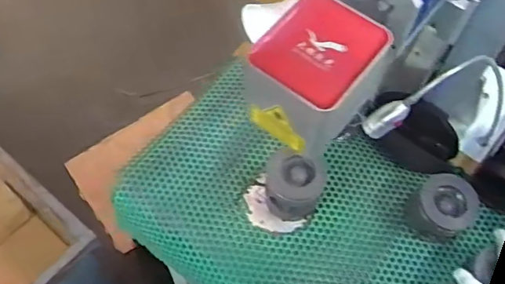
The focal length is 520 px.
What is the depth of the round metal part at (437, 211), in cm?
81.0
